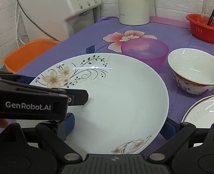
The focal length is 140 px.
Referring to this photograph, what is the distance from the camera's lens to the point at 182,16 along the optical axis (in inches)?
20.25

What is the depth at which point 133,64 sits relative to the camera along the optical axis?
6.80 inches

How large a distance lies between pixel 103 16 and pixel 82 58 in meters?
0.623

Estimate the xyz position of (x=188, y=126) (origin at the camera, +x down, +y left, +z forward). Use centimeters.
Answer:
(2.7, -5.3, 8.2)

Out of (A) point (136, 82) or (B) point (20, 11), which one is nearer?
(A) point (136, 82)

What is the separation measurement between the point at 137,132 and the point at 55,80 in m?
0.141

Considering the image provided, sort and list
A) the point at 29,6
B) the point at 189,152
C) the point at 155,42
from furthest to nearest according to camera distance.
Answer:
the point at 29,6 > the point at 155,42 > the point at 189,152

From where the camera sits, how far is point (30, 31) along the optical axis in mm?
748

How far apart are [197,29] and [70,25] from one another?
0.526 meters

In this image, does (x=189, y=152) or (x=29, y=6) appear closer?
(x=189, y=152)

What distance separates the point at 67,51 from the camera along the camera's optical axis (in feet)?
1.329

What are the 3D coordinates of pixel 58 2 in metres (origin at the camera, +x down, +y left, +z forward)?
(-0.353, 0.212, 0.515)

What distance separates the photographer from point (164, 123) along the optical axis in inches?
4.20

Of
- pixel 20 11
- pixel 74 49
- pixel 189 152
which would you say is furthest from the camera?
pixel 20 11

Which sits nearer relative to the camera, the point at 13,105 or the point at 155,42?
the point at 13,105

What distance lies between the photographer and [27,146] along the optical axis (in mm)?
59

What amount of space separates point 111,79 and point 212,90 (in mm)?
203

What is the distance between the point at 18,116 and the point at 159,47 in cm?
30.1

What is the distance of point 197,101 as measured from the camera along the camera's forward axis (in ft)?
0.582

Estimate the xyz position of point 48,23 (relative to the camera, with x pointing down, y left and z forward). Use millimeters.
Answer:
(-307, 294, 627)

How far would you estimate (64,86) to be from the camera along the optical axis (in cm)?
20.8

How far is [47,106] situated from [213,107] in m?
0.218

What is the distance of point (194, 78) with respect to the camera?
0.243 m
